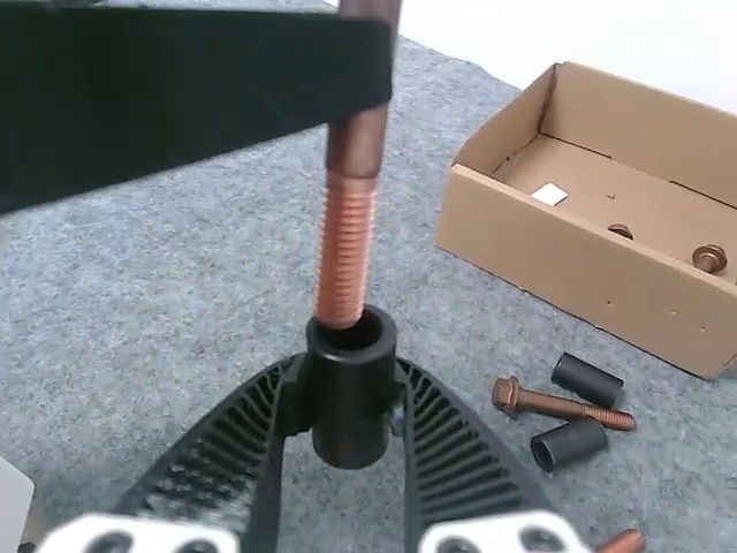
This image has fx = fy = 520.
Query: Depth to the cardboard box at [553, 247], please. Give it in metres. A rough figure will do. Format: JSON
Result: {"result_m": 0.31}
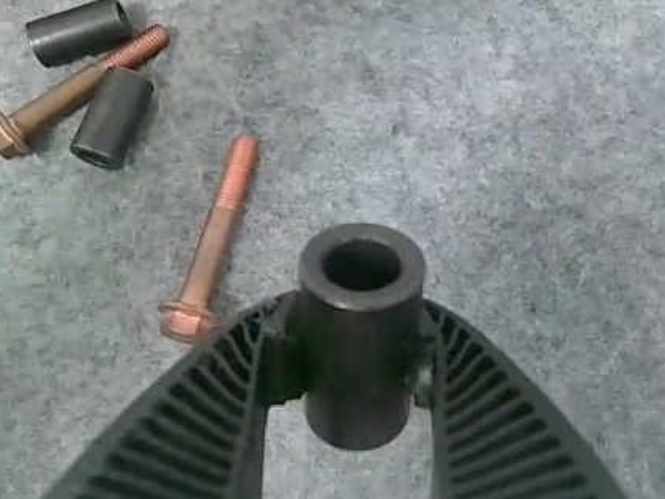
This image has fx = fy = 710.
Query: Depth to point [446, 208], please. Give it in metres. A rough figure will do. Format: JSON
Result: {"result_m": 0.25}
